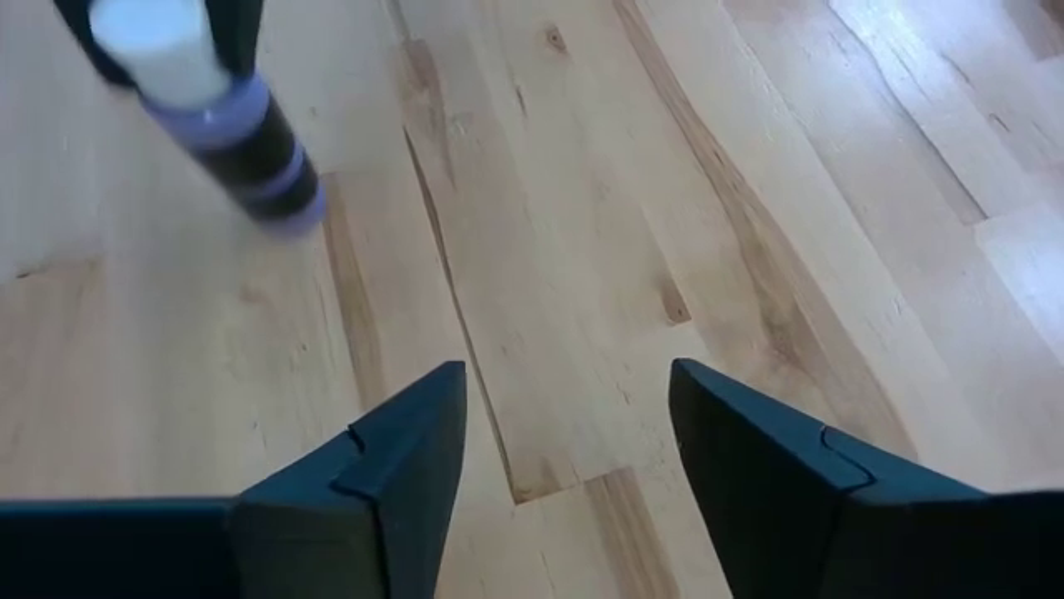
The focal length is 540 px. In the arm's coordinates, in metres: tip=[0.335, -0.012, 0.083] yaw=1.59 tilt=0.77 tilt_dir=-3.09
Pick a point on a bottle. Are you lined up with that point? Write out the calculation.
Bottle: at (223, 123)
Going straight down, the gripper lands at: (566, 450)
Error right in the picture: about -0.098 m
Error up in the picture: about 0.078 m
Picture right, in the arm's axes = (cos(yaw), sin(yaw)) = (cos(1.59), sin(1.59)) = (-0.019, 1.000)
Picture up, in the arm's axes = (-sin(yaw), cos(yaw)) = (-1.000, -0.019)
Move = error right * picture right + error up * picture up = -0.098 * (-0.019, 1.000) + 0.078 * (-1.000, -0.019) = (-0.076, -0.099) m
Goal = tip + move = (0.335, -0.012) + (-0.076, -0.099) = (0.259, -0.111) m
Length of the move = sqrt((-0.076)^2 + (-0.099)^2) = 0.125 m
Lined up (within 0.02 m)? 0.125 >= 0.02, so no
